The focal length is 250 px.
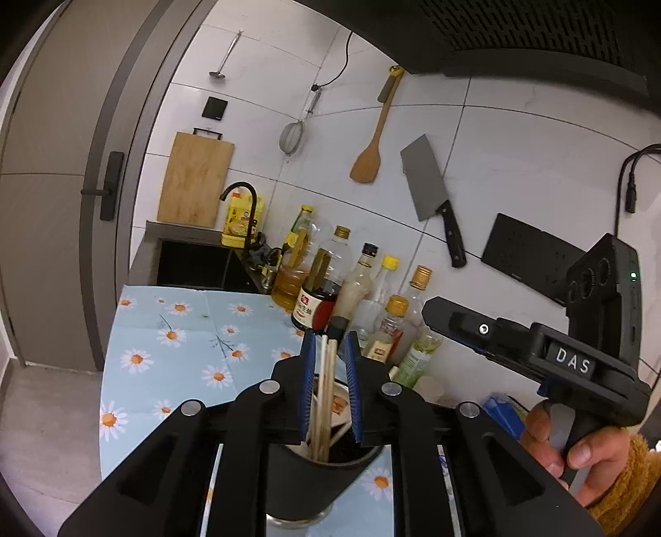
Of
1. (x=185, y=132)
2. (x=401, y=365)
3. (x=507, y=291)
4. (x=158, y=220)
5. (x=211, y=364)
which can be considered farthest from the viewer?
(x=158, y=220)

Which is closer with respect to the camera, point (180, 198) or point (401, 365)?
point (401, 365)

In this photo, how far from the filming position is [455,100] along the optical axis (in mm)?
410

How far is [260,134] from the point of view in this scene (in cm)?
92.6

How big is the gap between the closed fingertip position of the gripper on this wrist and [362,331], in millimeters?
391

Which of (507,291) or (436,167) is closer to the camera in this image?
(507,291)

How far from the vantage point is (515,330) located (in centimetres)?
10.1

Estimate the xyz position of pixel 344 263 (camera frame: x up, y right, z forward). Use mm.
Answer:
(30, 27, 575)

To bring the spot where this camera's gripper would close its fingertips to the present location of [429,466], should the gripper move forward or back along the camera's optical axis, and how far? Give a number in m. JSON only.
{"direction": "back", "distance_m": 0.082}

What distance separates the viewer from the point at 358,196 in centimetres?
64.3

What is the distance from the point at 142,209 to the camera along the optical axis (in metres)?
0.795

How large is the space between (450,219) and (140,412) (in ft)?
1.904

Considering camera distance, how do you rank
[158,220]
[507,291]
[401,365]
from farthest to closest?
[158,220] → [401,365] → [507,291]

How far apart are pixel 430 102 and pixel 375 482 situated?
74.0 centimetres

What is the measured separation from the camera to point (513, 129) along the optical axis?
0.319 meters

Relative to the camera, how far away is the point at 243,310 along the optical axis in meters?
0.598

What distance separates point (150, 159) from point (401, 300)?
1.009 metres

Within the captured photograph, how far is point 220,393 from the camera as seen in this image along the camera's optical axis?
0.341 m

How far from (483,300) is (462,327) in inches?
12.13

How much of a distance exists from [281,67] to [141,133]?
64.4cm

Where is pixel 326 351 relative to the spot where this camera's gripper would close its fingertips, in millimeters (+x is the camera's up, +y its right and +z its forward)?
(-31, -5, 88)

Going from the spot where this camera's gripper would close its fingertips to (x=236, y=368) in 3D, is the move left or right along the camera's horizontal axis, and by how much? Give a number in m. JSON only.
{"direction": "left", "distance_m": 0.169}

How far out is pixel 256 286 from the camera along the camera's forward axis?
0.756 meters

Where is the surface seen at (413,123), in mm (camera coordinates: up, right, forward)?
(361, 192, 503)

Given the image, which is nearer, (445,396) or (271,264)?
(445,396)

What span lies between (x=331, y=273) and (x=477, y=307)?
0.326 m

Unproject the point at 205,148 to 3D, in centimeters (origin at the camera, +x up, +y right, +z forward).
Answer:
(50.4, -49.7, 82.4)
